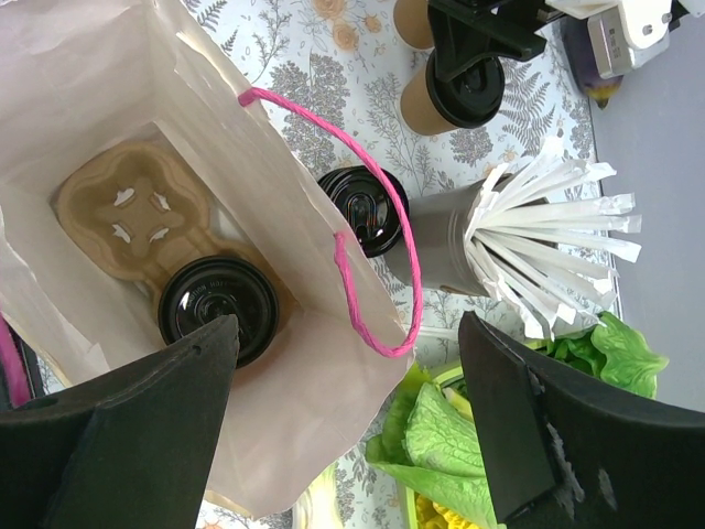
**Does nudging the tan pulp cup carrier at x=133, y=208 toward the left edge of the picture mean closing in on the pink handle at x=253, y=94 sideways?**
no

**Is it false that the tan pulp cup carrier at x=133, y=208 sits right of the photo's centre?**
yes

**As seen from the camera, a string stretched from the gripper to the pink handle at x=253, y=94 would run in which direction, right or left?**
left

